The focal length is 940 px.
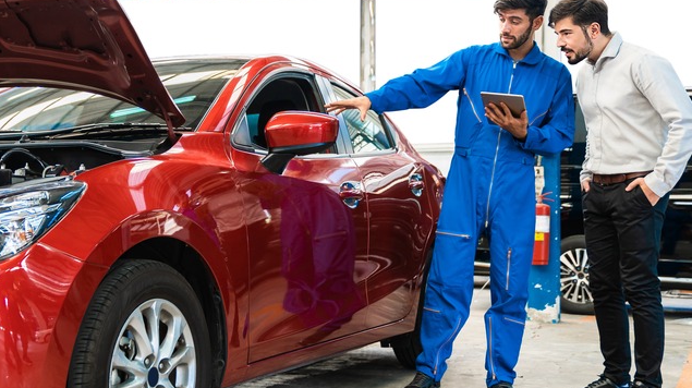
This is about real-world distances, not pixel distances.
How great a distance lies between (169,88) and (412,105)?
120 centimetres

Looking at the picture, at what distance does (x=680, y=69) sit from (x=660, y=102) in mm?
12838

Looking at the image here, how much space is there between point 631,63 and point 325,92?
4.26ft

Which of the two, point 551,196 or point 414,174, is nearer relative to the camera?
point 414,174

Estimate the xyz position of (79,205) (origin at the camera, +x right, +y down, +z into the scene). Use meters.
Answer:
(-0.71, 0.03, 2.49)

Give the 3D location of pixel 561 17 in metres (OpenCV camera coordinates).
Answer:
(0.92, -0.75, 4.06)

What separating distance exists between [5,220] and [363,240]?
1.79 metres

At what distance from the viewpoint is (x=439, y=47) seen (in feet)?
55.2

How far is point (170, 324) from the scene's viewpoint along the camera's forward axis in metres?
2.81

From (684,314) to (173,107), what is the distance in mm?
6218

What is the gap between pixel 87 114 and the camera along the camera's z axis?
3.50 meters

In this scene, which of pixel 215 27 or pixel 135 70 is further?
pixel 215 27

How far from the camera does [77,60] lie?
3066mm

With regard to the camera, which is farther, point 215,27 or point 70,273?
point 215,27

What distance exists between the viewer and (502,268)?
418cm

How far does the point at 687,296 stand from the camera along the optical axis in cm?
944

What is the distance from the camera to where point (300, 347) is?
352 centimetres

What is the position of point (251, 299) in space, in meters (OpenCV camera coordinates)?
(-0.32, 0.35, 3.15)

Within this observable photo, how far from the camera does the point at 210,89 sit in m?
3.50

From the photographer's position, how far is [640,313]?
13.1 ft

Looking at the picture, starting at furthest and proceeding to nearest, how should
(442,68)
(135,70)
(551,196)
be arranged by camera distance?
1. (551,196)
2. (442,68)
3. (135,70)

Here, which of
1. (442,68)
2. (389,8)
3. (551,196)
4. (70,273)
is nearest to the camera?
(70,273)

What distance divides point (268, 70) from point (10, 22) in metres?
1.05
